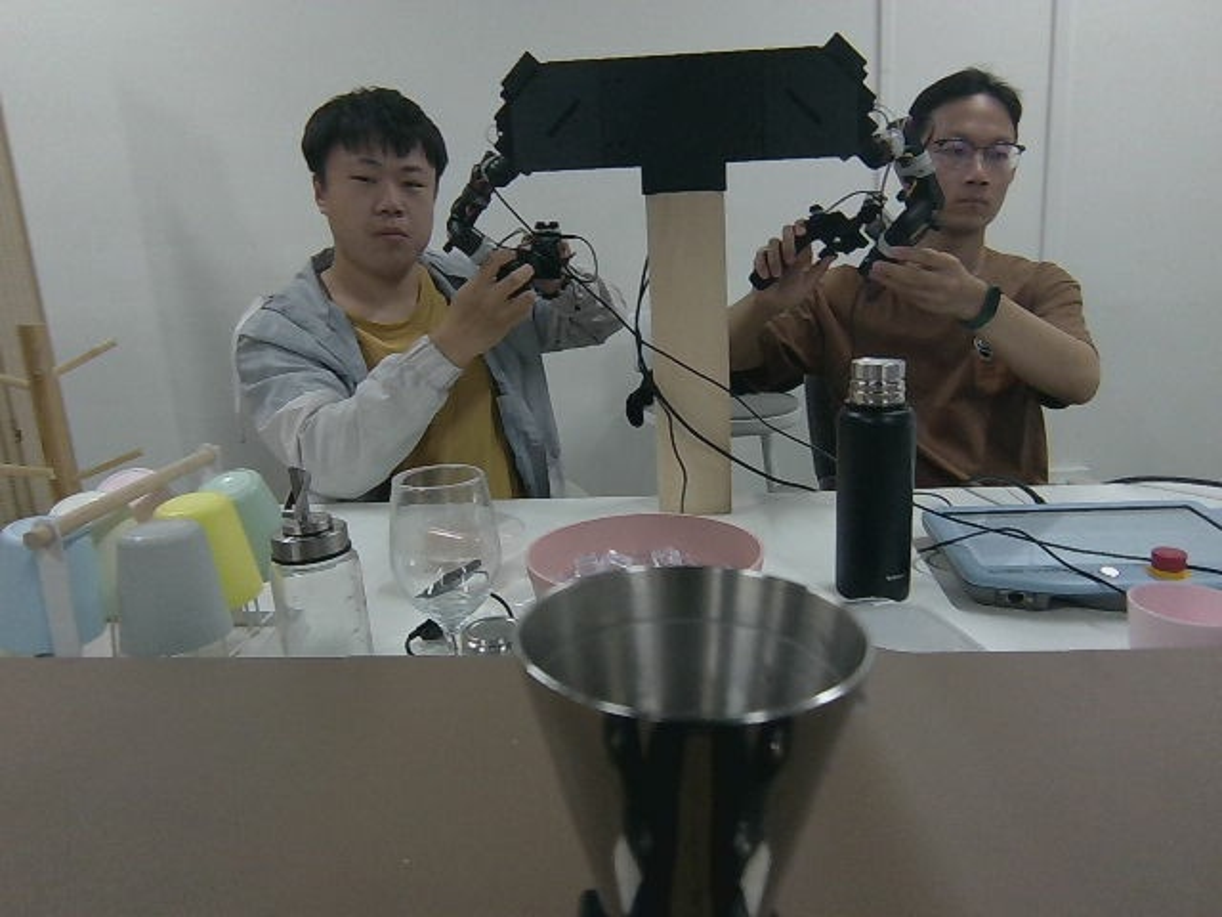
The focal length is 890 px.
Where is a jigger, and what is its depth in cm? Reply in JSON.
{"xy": [753, 660], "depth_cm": 21.3}
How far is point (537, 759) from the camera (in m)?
0.425
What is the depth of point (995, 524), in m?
0.940
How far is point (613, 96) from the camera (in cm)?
100.3
